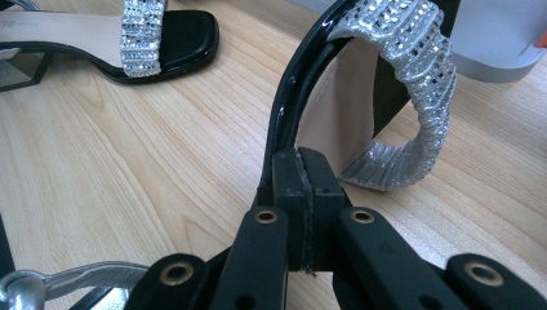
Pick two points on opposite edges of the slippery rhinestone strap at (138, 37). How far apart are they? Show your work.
Real span ≈ 2.9 cm
Edges: (122, 36), (160, 39)
Apparent span = √((160 - 122)² + (39 - 36)²) = 38 px
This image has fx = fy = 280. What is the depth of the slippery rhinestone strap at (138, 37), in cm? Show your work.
Depth = focal length · real span / apparent span = 280 · 2.9 / 38 = 21.4 cm
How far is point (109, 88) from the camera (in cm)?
25.0
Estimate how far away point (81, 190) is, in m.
0.197
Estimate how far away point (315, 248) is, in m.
0.077
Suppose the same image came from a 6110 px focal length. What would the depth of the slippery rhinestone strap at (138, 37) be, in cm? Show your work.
Depth = focal length · real span / apparent span = 6110 · 2.9 / 38 = 466.3 cm
